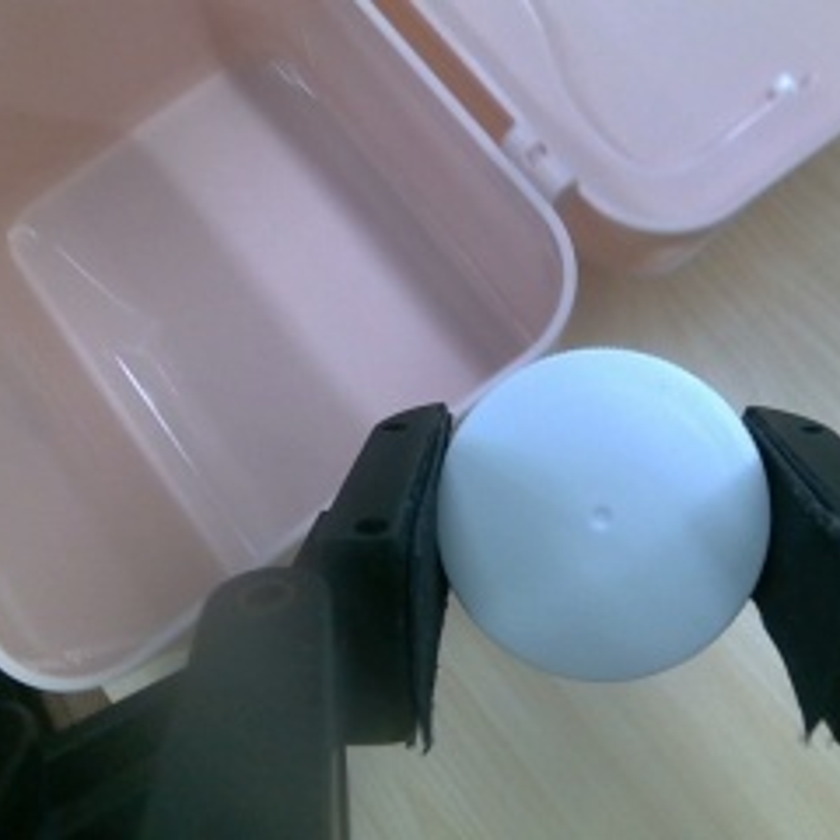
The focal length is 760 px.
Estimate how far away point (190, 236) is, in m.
0.313
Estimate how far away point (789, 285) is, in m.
0.300
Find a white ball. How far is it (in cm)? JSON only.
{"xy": [603, 523], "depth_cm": 8.2}
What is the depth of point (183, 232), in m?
0.314
